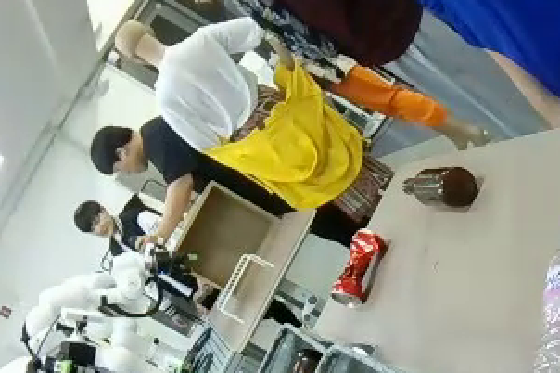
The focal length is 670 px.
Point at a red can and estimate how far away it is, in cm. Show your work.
Pixel: (369, 247)
Edges: (345, 303), (374, 233)
Span in pixels = sqrt((374 - 345)^2 + (303 - 233)^2) = 76 px
True span: about 12.3 cm
Depth = focal length * true span / span in pixels = 670 * 12.3 / 76 = 108.4 cm
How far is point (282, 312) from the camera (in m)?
2.396
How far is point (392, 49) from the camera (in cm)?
218.7
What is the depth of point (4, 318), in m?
5.039
